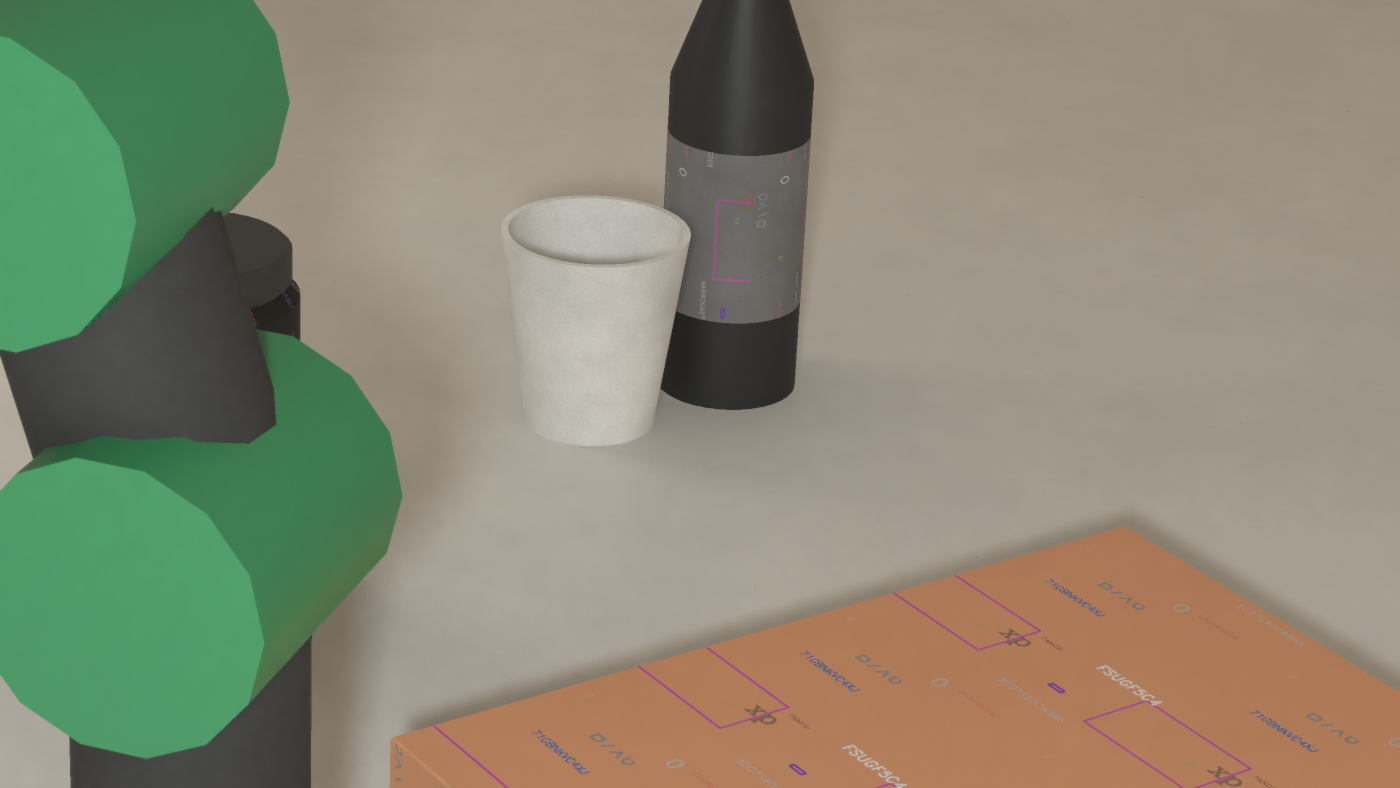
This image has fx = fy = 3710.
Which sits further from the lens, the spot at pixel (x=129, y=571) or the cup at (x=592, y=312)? The cup at (x=592, y=312).
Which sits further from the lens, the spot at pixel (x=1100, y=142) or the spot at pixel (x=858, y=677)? The spot at pixel (x=1100, y=142).
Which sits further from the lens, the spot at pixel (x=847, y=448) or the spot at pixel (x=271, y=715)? The spot at pixel (x=847, y=448).
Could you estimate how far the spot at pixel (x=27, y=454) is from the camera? I'd say 1.50 metres.
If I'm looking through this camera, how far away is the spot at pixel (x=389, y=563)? I'd say 1.43 metres.
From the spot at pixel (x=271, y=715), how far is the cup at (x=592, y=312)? ~0.51 metres
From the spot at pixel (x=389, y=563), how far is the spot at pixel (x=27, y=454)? About 0.17 metres.
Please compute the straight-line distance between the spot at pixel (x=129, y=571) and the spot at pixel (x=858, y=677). About 0.35 metres.
